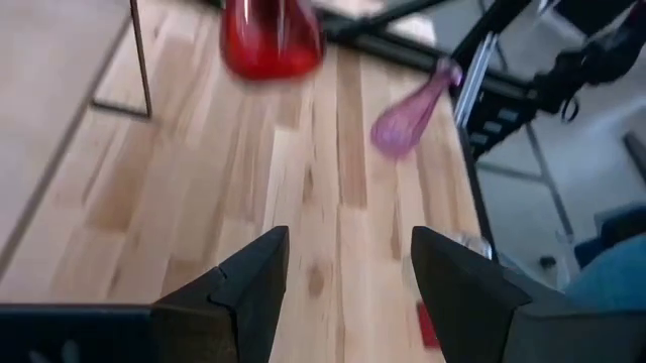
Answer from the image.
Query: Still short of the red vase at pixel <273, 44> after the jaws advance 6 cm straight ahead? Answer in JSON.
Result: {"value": true}
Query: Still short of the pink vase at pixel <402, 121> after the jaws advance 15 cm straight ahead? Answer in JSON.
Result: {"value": true}
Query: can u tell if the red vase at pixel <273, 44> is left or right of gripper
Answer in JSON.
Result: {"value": "left"}
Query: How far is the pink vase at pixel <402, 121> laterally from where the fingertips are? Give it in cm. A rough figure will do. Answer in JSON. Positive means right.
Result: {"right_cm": 10}
